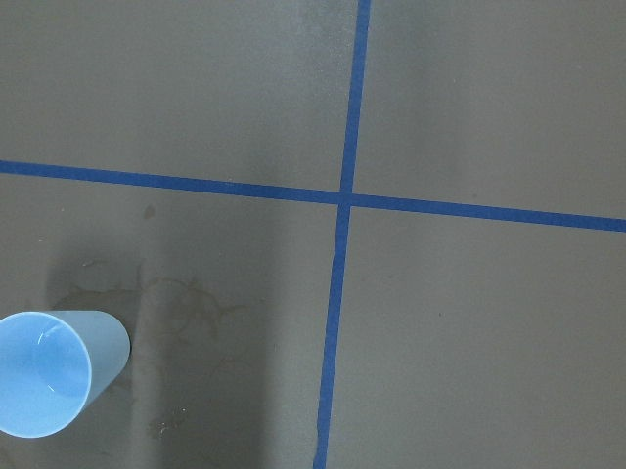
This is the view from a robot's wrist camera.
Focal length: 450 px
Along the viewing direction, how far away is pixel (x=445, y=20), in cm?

I'd estimate 35.9 centimeters.

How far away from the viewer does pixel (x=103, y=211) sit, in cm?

Maybe 36.1 centimeters.

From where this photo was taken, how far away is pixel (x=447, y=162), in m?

About 0.357 meters.

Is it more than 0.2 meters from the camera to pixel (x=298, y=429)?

Yes

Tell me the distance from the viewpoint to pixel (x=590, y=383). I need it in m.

Pixel (x=590, y=383) sits about 0.351 meters away.

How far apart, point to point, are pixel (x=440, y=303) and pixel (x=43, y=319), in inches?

Looks like 11.7 inches.

